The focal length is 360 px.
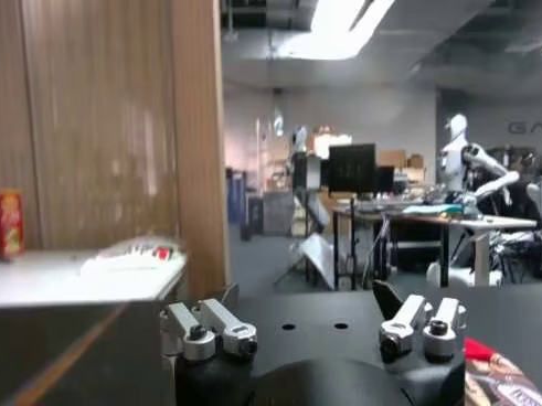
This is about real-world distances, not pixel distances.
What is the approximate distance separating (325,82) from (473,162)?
4724mm

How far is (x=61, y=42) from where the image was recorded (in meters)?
1.33

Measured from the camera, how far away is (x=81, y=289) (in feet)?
2.65

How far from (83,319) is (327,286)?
2945 millimetres

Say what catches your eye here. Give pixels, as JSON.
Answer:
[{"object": "shirt", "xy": [498, 381]}]

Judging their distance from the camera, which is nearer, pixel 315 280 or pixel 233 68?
pixel 315 280

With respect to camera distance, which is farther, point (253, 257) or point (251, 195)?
point (251, 195)

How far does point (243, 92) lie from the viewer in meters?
6.95

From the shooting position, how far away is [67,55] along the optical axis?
4.386ft

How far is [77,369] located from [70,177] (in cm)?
109.9

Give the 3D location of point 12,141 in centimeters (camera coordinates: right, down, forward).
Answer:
(-93.5, -22.2, 136.2)

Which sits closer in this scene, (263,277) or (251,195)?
(263,277)

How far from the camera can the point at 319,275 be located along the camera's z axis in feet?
11.91

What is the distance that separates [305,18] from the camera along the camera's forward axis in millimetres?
5764

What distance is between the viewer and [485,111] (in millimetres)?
6787

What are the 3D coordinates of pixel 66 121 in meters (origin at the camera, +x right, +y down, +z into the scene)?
(-0.743, -0.296, 1.362)

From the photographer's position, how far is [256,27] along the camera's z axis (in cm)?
620.8

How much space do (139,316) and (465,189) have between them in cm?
292.3
